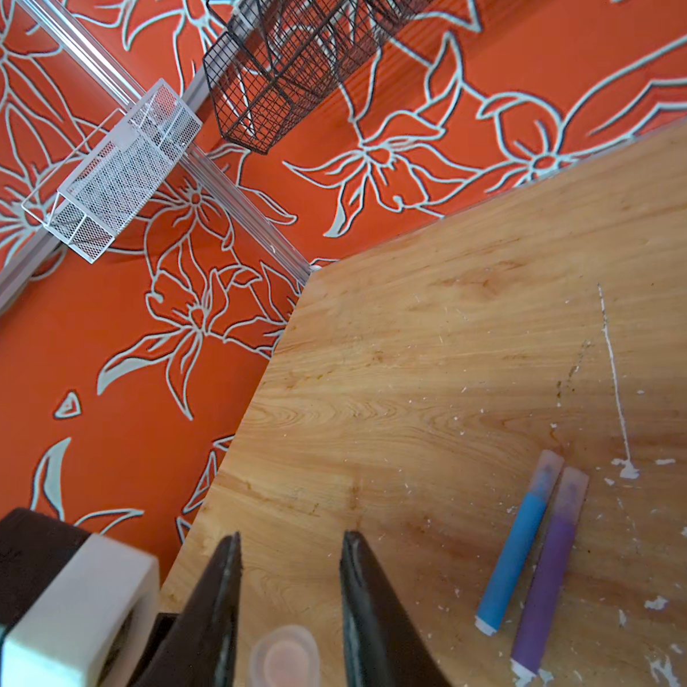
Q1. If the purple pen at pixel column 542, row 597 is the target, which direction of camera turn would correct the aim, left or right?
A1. Right.

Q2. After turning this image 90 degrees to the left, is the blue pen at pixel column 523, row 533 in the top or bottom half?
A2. Top.

